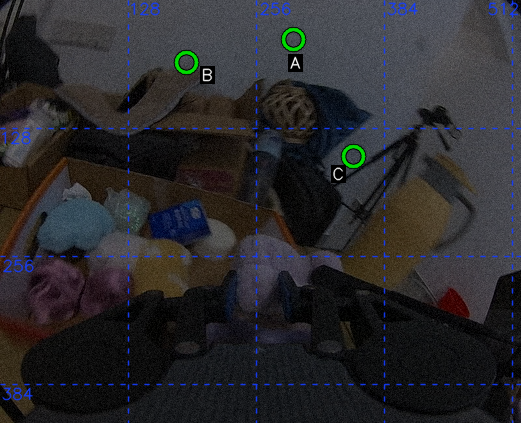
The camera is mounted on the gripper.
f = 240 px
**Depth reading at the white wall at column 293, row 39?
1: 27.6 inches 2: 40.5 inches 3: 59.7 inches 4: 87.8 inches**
1: 27.6 inches

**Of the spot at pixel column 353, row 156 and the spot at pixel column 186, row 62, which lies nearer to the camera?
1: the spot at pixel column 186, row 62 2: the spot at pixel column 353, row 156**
1: the spot at pixel column 186, row 62

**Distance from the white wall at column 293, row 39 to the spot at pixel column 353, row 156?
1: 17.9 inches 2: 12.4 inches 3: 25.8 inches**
3: 25.8 inches

